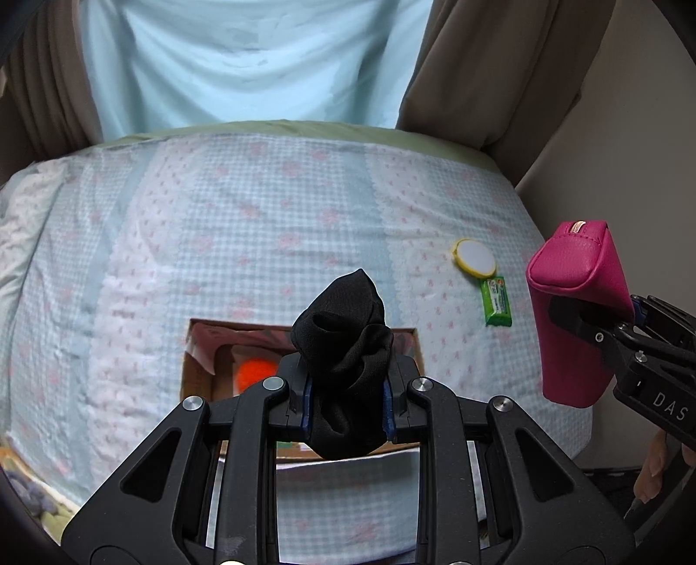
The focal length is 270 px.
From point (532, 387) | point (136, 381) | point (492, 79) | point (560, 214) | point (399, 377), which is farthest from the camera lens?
point (560, 214)

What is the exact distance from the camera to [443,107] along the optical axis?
28.88 inches

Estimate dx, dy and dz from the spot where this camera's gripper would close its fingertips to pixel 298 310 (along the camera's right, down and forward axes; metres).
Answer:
(-0.087, 0.042, 0.326)

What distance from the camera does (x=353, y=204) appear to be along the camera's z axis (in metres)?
0.595

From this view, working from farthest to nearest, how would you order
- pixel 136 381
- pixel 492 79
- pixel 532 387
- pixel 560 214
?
pixel 560 214 > pixel 492 79 > pixel 532 387 > pixel 136 381

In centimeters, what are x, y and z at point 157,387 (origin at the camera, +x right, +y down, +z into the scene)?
(-32.0, 20.3, 33.0)

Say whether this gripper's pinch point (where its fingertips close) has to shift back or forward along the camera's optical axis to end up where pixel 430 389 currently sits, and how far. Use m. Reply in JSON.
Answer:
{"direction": "back", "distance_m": 0.054}

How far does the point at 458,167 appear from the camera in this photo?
2.455 feet

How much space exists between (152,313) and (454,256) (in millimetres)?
626

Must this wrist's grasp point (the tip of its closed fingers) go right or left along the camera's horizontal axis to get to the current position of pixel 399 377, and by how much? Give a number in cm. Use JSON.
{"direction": "right", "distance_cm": 1.8}

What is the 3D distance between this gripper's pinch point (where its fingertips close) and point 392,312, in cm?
37.2

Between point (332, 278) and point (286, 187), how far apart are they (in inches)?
9.64

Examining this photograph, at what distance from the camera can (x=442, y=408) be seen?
67mm

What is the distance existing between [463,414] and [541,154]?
3.711 ft

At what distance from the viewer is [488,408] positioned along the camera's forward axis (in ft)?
0.217

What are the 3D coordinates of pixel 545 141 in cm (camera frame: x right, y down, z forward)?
(75.1, -47.9, 74.0)

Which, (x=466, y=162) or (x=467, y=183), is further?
(x=466, y=162)

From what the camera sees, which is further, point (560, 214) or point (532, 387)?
point (560, 214)

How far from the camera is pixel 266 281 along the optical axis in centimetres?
47.0

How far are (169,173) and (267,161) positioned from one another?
0.264m

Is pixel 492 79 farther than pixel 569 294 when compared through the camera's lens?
Yes

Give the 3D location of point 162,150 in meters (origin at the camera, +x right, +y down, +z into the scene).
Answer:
(-0.527, -0.327, 0.574)

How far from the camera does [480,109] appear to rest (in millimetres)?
702

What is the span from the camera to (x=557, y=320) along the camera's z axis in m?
0.110

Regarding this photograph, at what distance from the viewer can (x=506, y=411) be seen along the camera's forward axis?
6.2 cm

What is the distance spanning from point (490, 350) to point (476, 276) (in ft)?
0.530

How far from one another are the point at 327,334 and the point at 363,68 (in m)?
1.014
